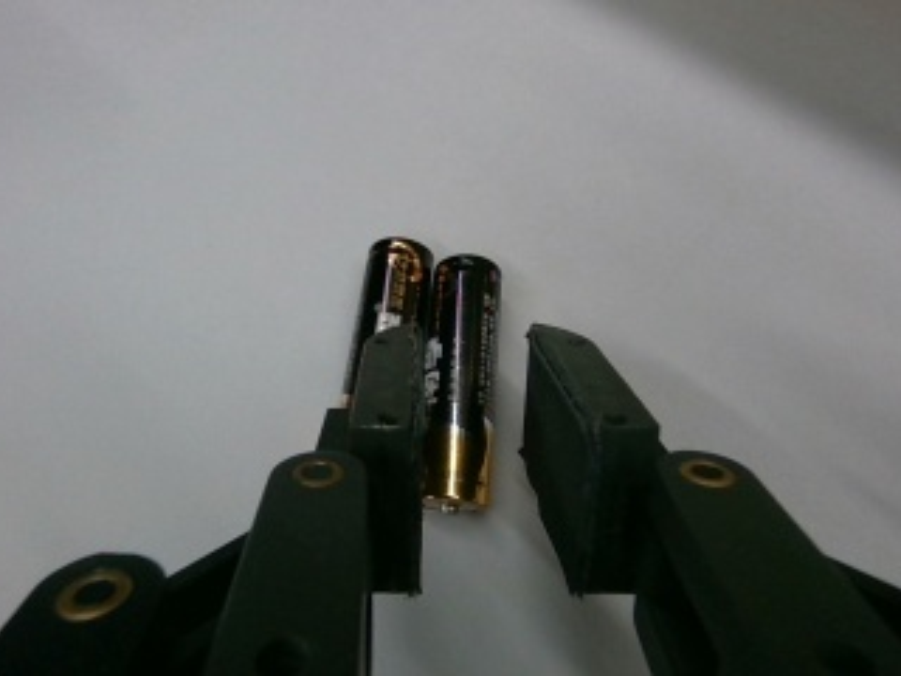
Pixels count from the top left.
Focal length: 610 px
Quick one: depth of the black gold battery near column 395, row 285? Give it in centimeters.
12.2
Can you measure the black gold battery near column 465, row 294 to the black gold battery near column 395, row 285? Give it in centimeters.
1.4
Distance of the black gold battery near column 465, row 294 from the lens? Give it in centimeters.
12.0
